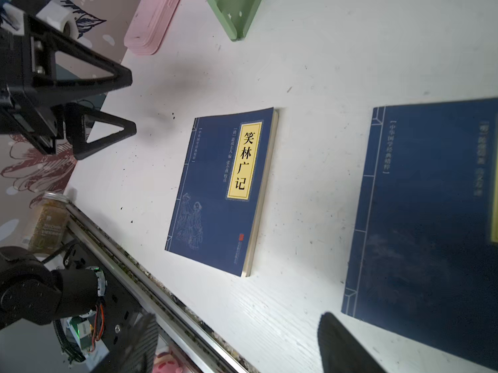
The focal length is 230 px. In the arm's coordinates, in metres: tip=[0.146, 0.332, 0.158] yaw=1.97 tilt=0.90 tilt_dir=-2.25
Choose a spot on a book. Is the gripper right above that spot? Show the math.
Book: at (213, 231)
Spot straight below the gripper: (313, 293)
Error right in the image ≈ -0.106 m
Error up in the image ≈ 0.062 m
Image right, in the arm's axes = (cos(yaw), sin(yaw)) = (cos(1.97), sin(1.97)) = (-0.389, 0.921)
Image up, in the arm's axes = (-sin(yaw), cos(yaw)) = (-0.921, -0.389)
Move = error right × image right + error up × image up = -0.106 × (-0.389, 0.921) + 0.062 × (-0.921, -0.389) = (-0.016, -0.122) m
Target = tip + move = (0.146, 0.332) + (-0.016, -0.122) = (0.130, 0.210) m
Length of the move = √((-0.016)² + (-0.122)²) = 0.123 m
Lined up (within 0.02 m)? 0.123 ≥ 0.02, so no
